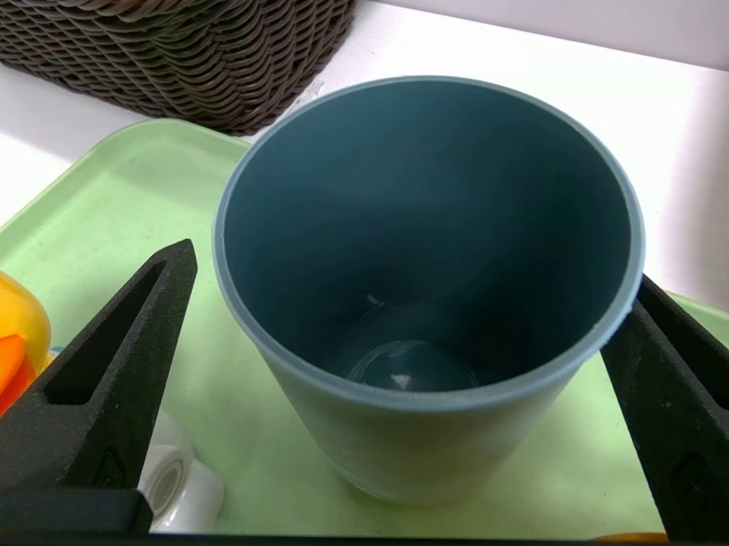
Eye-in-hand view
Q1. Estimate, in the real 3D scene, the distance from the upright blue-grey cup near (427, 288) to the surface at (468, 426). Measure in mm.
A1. roughly 73 millimetres

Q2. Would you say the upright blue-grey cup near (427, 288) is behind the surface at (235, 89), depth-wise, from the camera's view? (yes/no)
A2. No

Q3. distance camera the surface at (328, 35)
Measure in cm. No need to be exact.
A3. The surface at (328, 35) sits about 28 centimetres away.

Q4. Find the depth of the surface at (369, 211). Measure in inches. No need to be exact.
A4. About 5 inches.

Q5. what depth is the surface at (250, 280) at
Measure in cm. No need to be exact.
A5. 9 centimetres from the camera.

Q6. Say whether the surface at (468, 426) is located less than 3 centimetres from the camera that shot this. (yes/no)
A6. No

